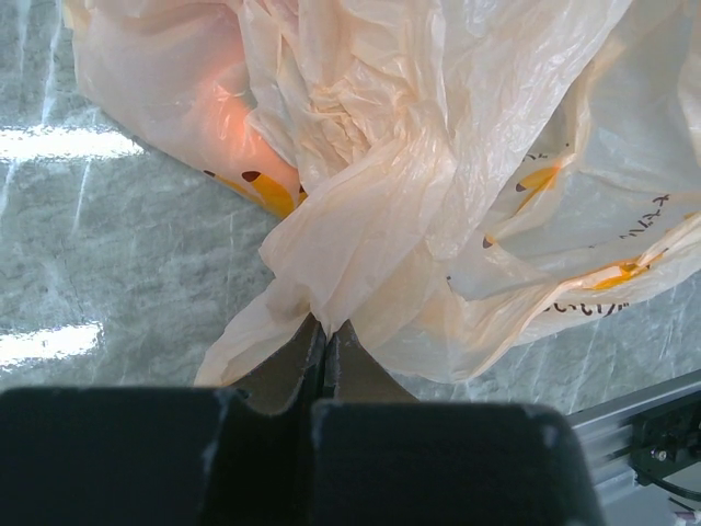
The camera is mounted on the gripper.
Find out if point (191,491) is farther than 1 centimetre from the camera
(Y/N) Y
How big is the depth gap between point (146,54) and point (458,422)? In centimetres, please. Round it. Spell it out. Sixteen centimetres
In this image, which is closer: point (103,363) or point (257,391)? Point (257,391)
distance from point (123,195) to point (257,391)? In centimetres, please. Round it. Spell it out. Eighteen centimetres
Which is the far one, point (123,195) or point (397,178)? Point (123,195)
